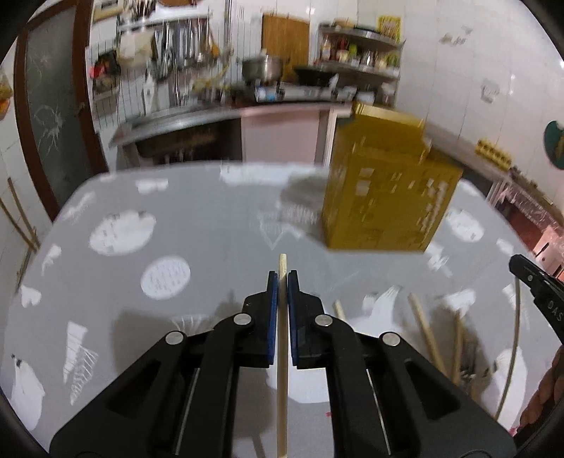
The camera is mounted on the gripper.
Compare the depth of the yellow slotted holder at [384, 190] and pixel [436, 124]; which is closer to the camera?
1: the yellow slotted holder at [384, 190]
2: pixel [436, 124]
1: the yellow slotted holder at [384, 190]

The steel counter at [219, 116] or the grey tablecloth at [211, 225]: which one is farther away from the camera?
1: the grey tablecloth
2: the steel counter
2: the steel counter

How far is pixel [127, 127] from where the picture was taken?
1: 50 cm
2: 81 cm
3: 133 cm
2: 81 cm

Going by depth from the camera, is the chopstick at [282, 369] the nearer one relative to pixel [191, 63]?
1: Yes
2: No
1: Yes

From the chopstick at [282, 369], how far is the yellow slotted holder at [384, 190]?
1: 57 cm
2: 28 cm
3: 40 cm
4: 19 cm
4: 19 cm

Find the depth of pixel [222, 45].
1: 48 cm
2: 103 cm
2: 103 cm

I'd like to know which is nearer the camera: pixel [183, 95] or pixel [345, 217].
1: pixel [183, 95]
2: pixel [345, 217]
2: pixel [345, 217]

